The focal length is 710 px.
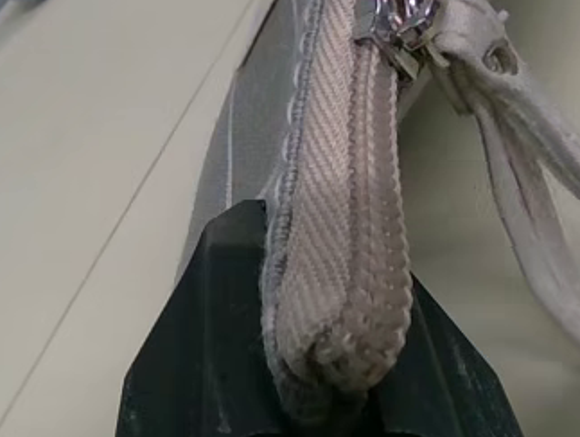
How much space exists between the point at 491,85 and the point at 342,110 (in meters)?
0.018

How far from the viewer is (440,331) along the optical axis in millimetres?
69

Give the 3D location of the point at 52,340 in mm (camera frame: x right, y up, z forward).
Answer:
(-77, -39, 226)

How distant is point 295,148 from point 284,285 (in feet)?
0.050

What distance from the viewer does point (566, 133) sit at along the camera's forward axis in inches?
3.49

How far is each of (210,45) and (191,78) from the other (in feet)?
0.058

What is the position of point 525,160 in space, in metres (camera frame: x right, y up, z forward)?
(0.030, 0.008, 0.095)

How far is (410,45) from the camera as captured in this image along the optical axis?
76 millimetres

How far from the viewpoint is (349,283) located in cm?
6.3

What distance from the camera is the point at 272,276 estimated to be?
0.220 ft

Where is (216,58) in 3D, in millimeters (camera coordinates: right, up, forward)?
(-29, 63, 276)

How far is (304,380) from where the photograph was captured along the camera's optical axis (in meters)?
0.062

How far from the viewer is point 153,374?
0.064 meters

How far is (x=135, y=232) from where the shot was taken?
0.767 feet

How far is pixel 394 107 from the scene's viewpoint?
0.247ft
